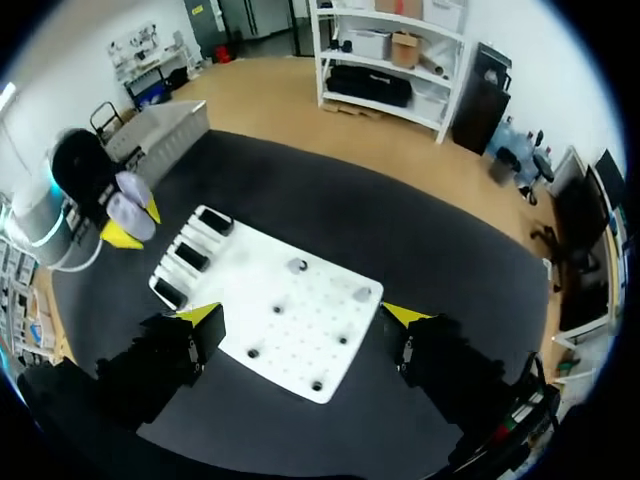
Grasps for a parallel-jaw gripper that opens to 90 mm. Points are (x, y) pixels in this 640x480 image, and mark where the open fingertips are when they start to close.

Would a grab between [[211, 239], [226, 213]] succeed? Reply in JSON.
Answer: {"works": true}

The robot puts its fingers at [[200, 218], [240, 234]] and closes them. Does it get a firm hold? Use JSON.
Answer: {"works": true}

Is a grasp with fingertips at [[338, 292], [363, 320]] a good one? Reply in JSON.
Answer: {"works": false, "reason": "misses"}

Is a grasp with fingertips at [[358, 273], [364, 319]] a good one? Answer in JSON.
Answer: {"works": true}

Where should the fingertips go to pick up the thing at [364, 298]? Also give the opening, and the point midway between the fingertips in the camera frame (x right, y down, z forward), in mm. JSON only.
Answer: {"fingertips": [[349, 285], [373, 305]], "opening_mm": 37, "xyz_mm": [61, 71, 229]}

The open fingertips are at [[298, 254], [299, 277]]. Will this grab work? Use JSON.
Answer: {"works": true}

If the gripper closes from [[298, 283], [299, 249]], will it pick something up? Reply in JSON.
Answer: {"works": true}

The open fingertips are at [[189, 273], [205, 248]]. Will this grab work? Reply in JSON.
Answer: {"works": true}

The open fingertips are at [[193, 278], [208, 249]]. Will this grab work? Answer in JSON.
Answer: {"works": true}

